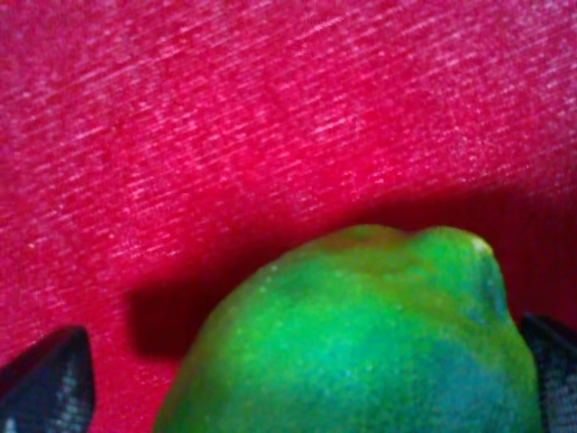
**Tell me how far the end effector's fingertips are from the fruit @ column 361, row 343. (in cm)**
4.7 centimetres

